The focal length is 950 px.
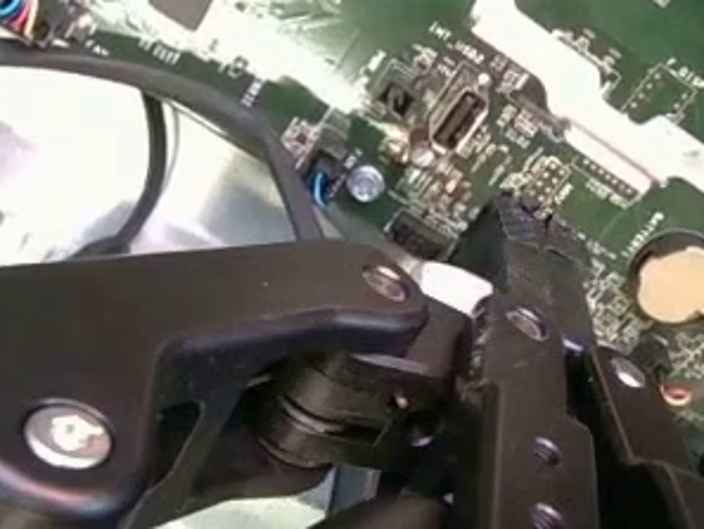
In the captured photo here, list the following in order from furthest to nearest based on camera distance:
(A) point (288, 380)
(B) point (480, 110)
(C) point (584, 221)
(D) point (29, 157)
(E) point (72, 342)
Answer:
(D) point (29, 157)
(C) point (584, 221)
(B) point (480, 110)
(A) point (288, 380)
(E) point (72, 342)

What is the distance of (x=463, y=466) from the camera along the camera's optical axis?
8.9 cm

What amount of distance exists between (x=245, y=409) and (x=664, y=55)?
4.91 inches

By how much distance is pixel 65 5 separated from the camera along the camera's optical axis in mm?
198

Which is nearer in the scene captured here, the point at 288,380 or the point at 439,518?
the point at 439,518

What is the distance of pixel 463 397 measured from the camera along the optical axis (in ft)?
0.34

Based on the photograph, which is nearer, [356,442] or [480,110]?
[356,442]

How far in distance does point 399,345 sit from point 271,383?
0.02m

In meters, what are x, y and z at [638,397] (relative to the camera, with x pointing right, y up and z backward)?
(0.038, -0.017, -0.120)

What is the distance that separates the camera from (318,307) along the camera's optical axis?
0.10 metres

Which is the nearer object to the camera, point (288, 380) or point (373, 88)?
point (288, 380)

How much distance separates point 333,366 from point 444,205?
0.348ft

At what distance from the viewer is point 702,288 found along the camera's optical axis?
0.679 ft

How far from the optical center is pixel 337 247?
119 millimetres

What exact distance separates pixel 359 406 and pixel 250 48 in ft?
0.35

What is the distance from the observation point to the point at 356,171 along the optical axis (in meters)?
0.21

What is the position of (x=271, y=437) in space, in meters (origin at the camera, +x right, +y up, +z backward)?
(-0.009, -0.020, -0.110)

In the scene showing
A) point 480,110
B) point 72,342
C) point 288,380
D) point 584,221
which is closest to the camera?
point 72,342

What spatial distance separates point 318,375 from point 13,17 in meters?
0.11

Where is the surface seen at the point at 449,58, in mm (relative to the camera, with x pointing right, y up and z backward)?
(20, 42, -195)

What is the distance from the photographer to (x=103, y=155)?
227mm

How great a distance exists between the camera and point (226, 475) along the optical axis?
10.3cm

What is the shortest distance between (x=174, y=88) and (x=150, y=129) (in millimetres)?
21
